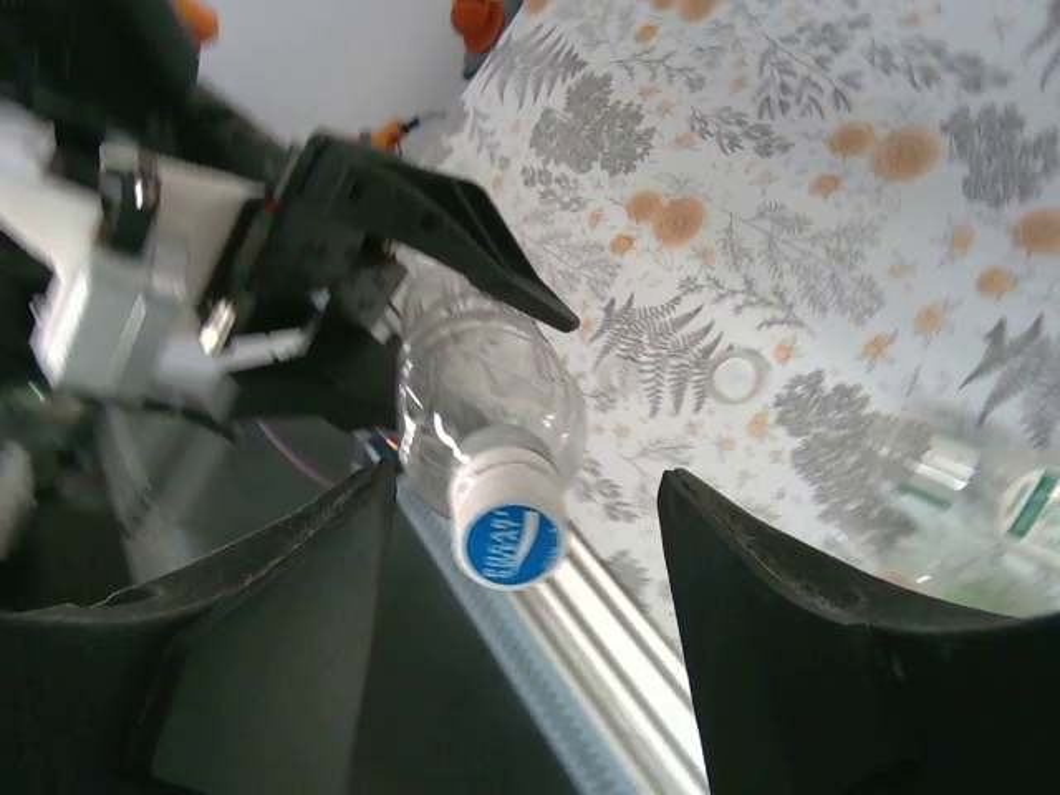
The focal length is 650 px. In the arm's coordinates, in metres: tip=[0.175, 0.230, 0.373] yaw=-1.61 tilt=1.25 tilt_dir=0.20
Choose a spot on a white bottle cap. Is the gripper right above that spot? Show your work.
White bottle cap: at (505, 496)
Where the gripper would land: (561, 487)
Gap right in the picture ≈ -0.010 m
Gap up in the picture ≈ -0.002 m
Picture right, in the arm's axes = (cos(yaw), sin(yaw)) = (cos(-1.61), sin(-1.61)) = (-0.039, -0.999)
Picture up, in the arm's axes = (-sin(yaw), cos(yaw)) = (0.999, -0.039)
Move = gap right * picture right + gap up * picture up = -0.010 * (-0.039, -0.999) + (-0.002) * (0.999, -0.039) = (-0.002, 0.010) m
Goal = tip + move = (0.175, 0.230) + (-0.002, 0.010) = (0.173, 0.240) m
Distance to move = sqrt((-0.002)^2 + 0.010^2) = 0.010 m
Lined up (within 0.02 m)? 0.010 < 0.02, so yes
